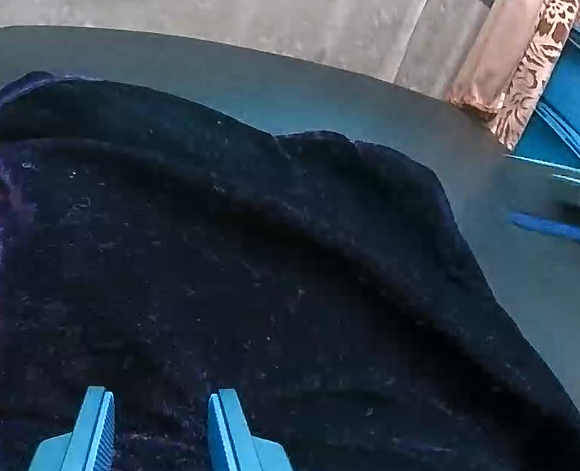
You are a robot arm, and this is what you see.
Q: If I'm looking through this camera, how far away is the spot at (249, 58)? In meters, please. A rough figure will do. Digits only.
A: 0.54
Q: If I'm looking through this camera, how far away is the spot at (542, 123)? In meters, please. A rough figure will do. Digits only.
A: 0.82
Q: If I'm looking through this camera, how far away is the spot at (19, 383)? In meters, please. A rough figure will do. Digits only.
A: 0.13
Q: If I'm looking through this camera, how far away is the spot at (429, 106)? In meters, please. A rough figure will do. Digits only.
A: 0.76
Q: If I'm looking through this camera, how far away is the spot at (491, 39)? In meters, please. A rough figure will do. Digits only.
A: 0.81
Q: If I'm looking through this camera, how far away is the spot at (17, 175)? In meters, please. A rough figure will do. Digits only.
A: 0.17
